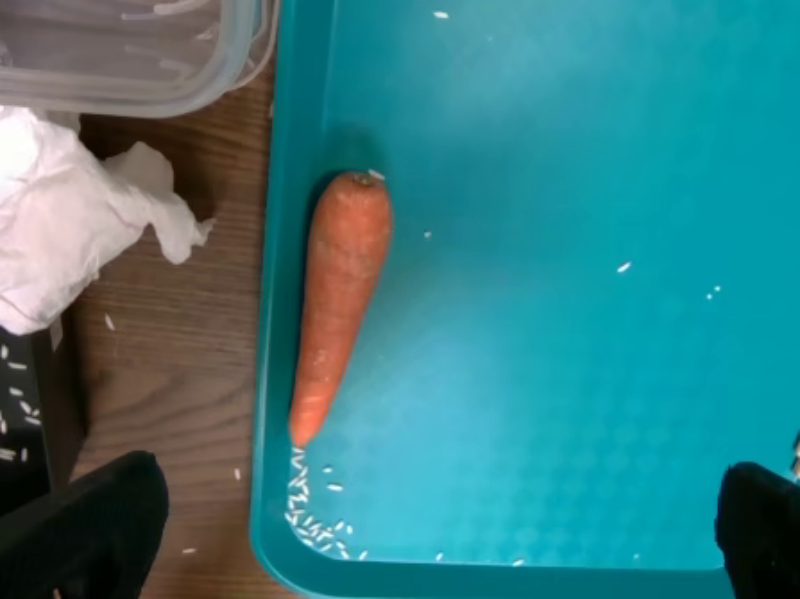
### How far is the tapered carrot beyond where the jaws currently end, along the gripper axis? Roughly is fine. Answer in a sentence.
The tapered carrot lies ahead of the gripper tips, along the gripper axis, by 125 millimeters.

### Would lining up on the tapered carrot mean heading right?
No.

